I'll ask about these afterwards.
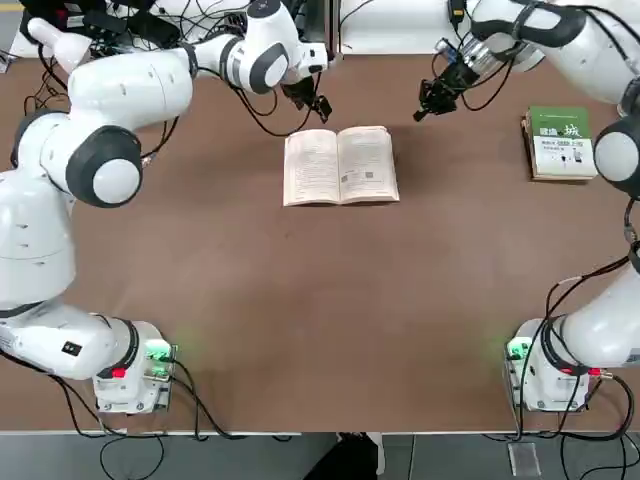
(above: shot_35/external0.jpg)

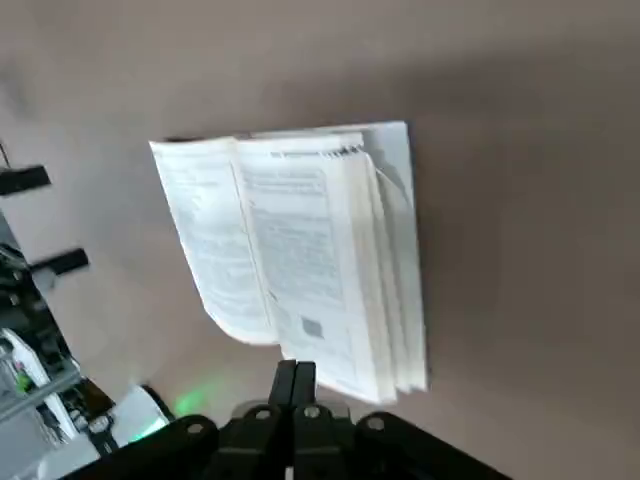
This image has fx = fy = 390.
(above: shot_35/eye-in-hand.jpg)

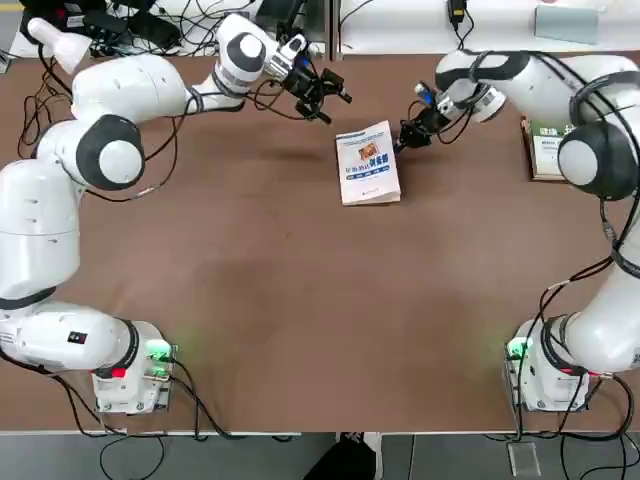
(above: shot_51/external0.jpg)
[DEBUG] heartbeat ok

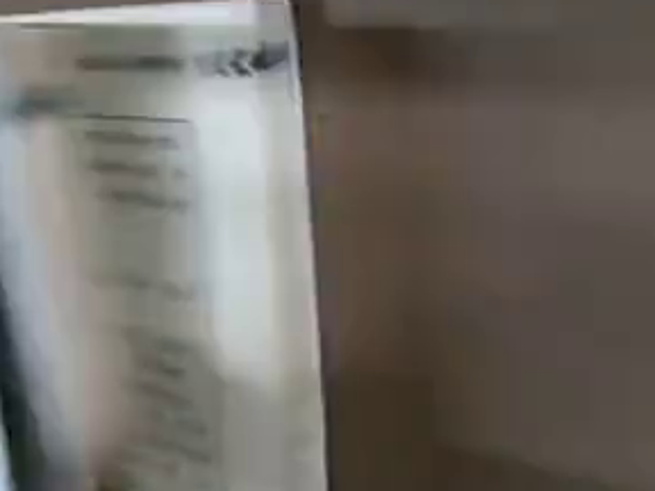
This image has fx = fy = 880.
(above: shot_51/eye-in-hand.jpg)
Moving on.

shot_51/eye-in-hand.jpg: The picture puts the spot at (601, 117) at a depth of 14 cm.
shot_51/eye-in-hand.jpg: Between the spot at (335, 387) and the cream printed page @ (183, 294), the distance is 4 cm.
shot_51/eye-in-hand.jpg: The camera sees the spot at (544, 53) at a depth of 15 cm.
